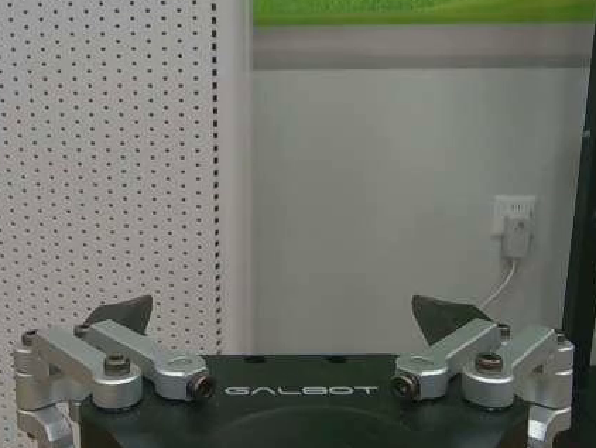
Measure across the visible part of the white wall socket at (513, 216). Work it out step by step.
Real size ~ 7.9 cm
Edges: (493, 216), (534, 216)
Size in pixels = 534 - 493 = 41 px
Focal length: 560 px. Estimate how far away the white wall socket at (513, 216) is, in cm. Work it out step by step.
Distance = focal length * real size / size in pixels = 560 * 7.9 / 41 = 107.9 cm
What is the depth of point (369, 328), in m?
1.22
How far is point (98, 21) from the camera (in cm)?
60.4
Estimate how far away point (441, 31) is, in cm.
108.1
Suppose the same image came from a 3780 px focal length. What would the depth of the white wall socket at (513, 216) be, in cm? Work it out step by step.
Distance = focal length * real size / size in pixels = 3780 * 7.9 / 41 = 728.3 cm
